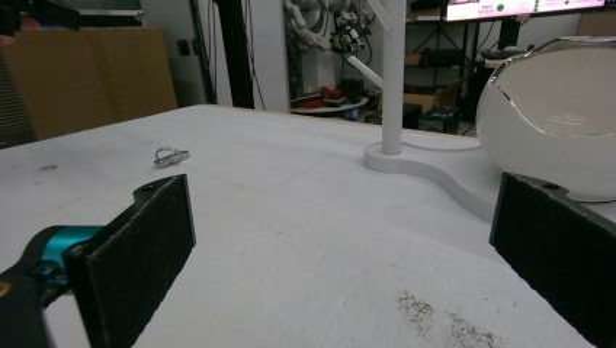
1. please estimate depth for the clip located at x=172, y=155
about 39.5 cm
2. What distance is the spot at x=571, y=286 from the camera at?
about 6.6 cm
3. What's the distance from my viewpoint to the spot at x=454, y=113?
about 165.8 cm
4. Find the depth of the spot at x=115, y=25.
about 180.1 cm
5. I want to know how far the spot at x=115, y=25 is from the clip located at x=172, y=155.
about 188.2 cm
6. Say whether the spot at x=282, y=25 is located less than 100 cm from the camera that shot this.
no
